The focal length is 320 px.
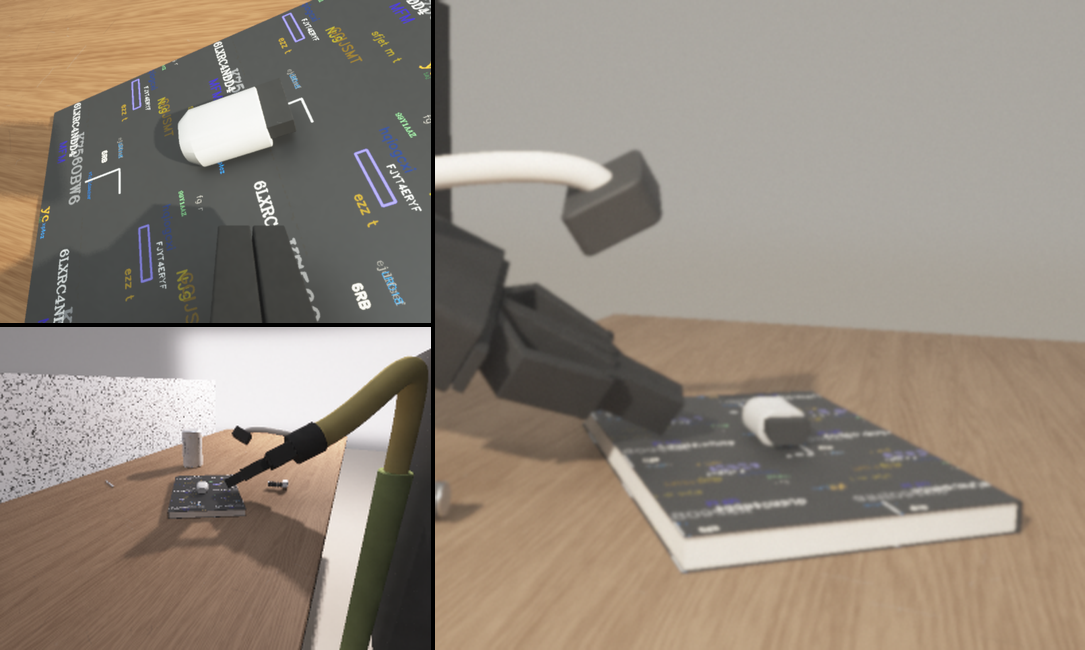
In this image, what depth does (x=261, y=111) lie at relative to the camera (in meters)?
0.129

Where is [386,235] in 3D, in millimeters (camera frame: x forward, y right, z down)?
(105, 58, 25)

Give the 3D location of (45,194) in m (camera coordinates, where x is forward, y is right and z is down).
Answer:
(0.175, -0.092, 0.018)

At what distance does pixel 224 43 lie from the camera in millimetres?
184

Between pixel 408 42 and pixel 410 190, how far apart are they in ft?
0.239

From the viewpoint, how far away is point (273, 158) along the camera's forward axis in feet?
0.444

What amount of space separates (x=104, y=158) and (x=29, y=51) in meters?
0.200

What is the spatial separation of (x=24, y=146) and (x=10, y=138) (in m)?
0.023

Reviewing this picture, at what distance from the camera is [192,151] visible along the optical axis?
5.18 inches

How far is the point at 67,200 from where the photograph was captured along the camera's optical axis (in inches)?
6.58

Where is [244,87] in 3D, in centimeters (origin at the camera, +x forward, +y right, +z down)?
(16.1, 1.5, -3.8)

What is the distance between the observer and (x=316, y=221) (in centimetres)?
11.6

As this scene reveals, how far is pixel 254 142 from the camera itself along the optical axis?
128 mm

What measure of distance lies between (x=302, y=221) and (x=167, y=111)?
0.095m

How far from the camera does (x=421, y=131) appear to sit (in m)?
0.118

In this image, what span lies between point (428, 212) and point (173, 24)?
21.1 cm

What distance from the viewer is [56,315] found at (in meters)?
0.136
